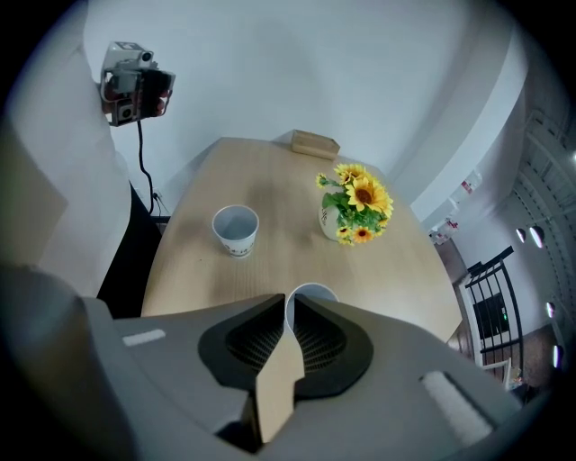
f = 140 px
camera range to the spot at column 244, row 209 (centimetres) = 23.3
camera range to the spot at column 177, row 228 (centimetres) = 26.5
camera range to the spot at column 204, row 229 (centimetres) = 28.2
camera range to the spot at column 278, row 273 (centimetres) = 26.6
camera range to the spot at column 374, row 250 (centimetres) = 36.0
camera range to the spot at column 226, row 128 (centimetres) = 55.4
